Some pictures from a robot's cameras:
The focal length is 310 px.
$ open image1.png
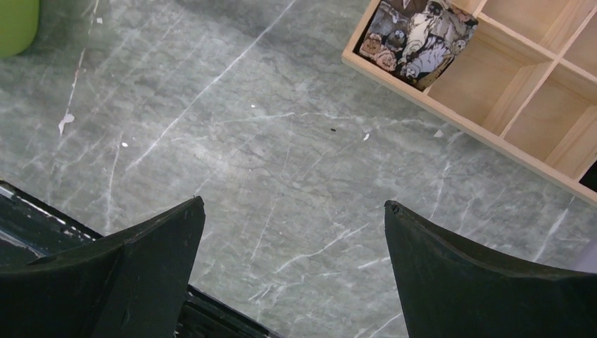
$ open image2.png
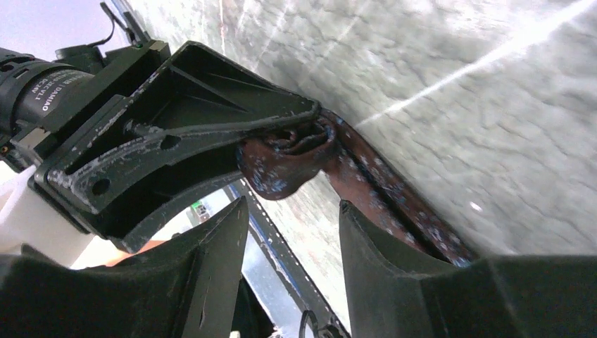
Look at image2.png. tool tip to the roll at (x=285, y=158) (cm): 2.4
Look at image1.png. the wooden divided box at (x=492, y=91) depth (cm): 30.2
